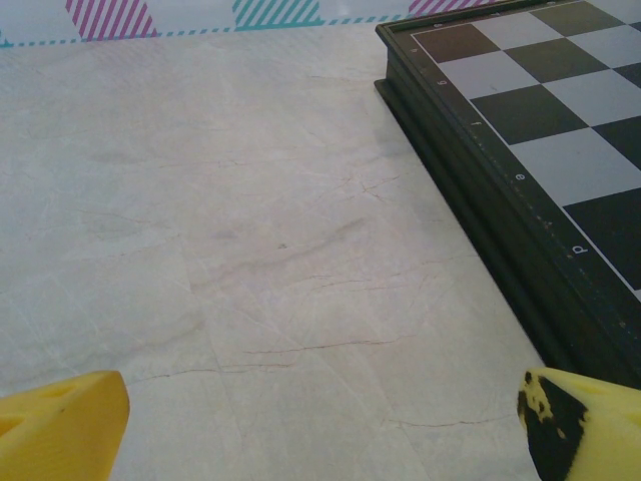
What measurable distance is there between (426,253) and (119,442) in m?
0.151

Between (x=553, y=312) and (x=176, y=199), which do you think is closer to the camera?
(x=553, y=312)

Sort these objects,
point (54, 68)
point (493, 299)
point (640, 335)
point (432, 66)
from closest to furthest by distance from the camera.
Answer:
point (640, 335) < point (493, 299) < point (432, 66) < point (54, 68)

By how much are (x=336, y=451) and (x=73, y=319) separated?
5.50 inches

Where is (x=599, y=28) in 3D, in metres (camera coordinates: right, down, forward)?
(0.171, -0.129, 0.236)

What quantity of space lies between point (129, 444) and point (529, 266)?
0.176 m

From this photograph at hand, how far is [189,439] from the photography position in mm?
152

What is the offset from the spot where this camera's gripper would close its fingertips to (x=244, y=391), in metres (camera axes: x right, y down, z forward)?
(-0.031, 0.026, 0.069)

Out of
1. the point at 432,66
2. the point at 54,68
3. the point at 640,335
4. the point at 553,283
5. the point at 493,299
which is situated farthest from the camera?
the point at 54,68

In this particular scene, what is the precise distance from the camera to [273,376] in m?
0.164

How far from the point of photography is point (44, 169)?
0.269 meters

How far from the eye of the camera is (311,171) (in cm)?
24.1

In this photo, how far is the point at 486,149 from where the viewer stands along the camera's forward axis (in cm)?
17.9

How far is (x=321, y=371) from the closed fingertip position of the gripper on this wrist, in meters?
0.073

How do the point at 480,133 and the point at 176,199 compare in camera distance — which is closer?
the point at 480,133

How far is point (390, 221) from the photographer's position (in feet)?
0.692

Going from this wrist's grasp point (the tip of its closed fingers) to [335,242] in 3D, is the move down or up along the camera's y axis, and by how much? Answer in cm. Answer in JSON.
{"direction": "up", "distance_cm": 3.5}

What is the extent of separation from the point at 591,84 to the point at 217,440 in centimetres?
24.5

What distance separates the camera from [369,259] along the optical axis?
19.7 cm

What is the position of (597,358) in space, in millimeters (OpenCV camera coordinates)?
(98, 40, 135)

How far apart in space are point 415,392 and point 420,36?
0.215m

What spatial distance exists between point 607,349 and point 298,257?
13.1 centimetres

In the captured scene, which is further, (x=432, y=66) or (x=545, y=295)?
(x=432, y=66)

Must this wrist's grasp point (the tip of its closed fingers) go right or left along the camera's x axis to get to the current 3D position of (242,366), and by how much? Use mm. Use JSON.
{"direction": "left", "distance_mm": 33}

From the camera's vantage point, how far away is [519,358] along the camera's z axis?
159 mm

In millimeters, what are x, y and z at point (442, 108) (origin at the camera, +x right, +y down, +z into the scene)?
(66, -69, 204)

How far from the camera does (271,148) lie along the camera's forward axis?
25.9cm
